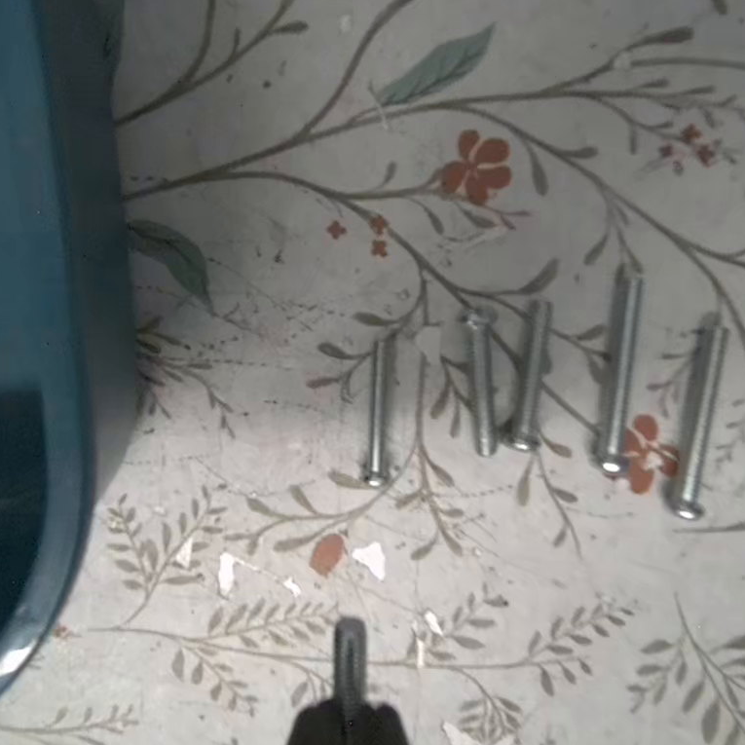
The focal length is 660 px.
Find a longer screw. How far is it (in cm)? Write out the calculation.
Location: (705, 369)
Edges: (684, 518), (713, 316)
Apparent size = sqrt((713 - 684)^2 + (518 - 316)^2) = 204 px
Real size ≈ 4.6 cm
Depth = focal length * real size / apparent size = 660 * 4.6 / 204 = 14.9 cm
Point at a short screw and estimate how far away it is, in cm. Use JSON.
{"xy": [523, 430], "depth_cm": 15.5}
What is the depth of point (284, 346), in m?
0.158
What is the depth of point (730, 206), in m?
0.154
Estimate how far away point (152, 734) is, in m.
0.172
